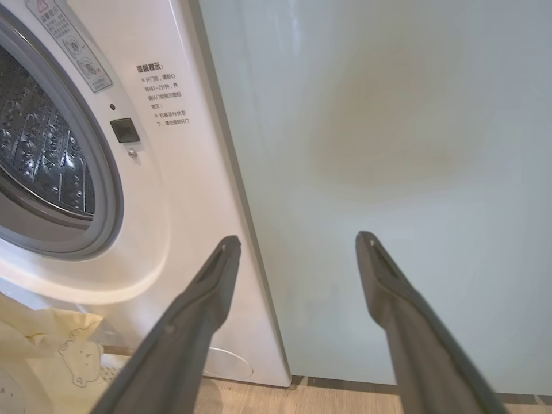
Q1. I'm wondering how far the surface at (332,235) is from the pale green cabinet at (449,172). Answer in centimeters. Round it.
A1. 12 centimeters.

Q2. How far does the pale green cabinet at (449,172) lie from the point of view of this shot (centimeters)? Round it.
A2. 21 centimeters.

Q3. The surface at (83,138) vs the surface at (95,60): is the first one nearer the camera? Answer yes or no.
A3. No.

